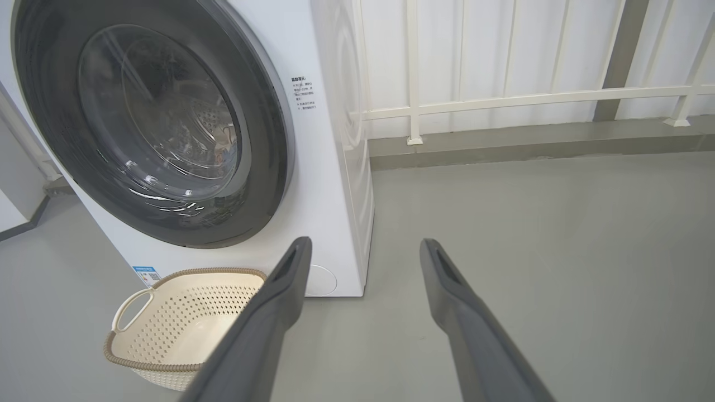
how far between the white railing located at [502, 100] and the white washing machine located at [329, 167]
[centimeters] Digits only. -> 98.6
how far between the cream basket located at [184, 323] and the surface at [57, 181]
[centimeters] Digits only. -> 171.5
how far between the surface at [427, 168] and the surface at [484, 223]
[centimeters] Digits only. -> 43.0
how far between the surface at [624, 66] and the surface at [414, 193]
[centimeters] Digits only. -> 95.4
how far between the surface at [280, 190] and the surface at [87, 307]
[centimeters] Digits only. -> 76.9
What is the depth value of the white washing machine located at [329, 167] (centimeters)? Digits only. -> 46.0
